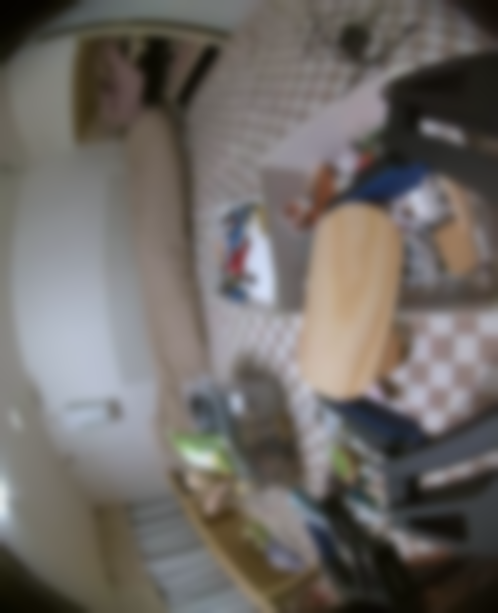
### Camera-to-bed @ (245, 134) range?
Roughly 54.1 cm from the viewpoint.

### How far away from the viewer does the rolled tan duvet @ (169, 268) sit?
Roughly 87.8 cm.

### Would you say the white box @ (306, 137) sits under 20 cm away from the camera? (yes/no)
No.

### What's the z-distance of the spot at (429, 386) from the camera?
Looks like 27.4 cm.

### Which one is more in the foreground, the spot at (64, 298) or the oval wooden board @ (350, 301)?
That's the oval wooden board @ (350, 301).

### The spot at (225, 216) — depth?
67.9 cm, roughly.

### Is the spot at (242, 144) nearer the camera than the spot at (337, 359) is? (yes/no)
No.

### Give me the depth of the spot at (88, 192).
I'd say 91.1 cm.

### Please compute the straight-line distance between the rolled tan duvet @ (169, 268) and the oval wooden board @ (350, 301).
Approximately 90.0 cm.

